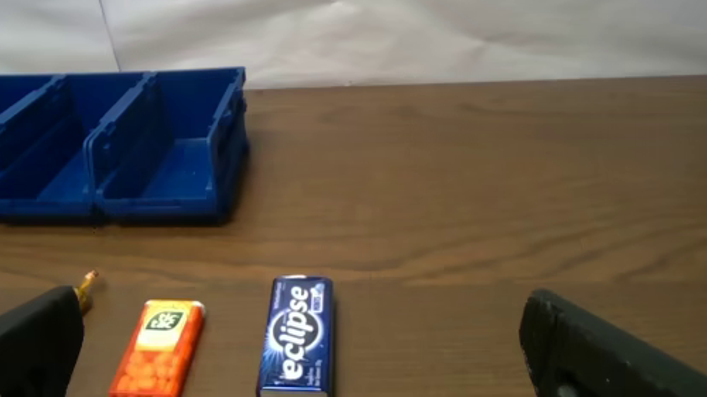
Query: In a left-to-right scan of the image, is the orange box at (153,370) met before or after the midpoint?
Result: before
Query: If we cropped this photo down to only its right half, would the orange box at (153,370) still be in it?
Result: no
